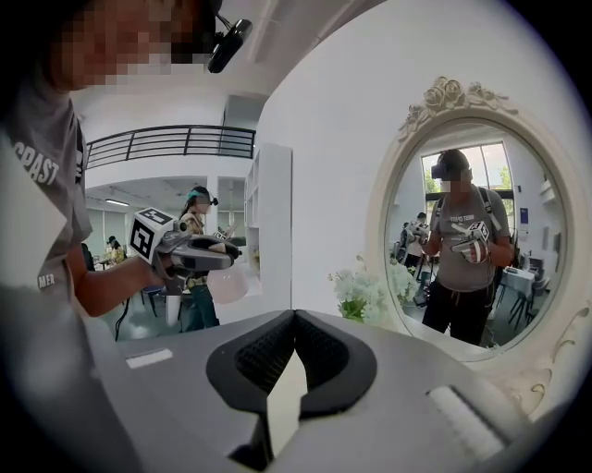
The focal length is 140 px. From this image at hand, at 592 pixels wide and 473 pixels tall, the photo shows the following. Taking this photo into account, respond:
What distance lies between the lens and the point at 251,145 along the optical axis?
112.29 inches

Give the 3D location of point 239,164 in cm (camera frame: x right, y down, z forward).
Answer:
(-123.2, -159.1, 267.9)

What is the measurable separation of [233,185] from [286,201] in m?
2.687

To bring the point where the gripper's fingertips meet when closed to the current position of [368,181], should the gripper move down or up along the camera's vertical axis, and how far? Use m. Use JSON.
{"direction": "up", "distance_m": 0.248}

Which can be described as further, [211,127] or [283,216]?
[211,127]

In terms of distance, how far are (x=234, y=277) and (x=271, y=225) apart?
798mm

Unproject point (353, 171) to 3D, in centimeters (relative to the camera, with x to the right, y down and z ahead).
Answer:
(21.8, -25.7, 48.0)

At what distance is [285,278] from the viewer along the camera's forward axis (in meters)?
1.095

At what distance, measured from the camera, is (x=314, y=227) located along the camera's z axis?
75.9 cm

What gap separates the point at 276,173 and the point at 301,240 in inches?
21.50

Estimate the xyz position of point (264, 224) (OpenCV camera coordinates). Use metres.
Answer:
(-0.235, -0.100, 0.998)

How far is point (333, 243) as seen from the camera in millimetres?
620

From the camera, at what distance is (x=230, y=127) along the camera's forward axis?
260.0 cm

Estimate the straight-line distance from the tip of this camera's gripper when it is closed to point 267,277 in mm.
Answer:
989

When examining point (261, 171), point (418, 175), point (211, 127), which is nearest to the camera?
point (418, 175)

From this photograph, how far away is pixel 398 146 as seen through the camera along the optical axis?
287mm

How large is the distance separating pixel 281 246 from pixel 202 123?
145.25 inches

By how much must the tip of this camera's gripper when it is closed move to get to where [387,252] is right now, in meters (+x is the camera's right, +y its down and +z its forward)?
(0.274, -0.012, 0.262)

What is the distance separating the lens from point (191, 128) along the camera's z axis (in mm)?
2233

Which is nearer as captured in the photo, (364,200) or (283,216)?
(364,200)

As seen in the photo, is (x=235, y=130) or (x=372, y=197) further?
(x=235, y=130)

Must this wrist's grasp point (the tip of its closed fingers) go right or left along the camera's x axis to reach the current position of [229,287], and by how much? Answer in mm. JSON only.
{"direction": "left", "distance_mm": 118}

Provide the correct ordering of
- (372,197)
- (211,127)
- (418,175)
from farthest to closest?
(211,127) → (372,197) → (418,175)

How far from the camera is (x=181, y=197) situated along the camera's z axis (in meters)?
3.166

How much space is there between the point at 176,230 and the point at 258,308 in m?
0.997

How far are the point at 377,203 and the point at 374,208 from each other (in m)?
0.019

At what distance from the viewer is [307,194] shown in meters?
0.815
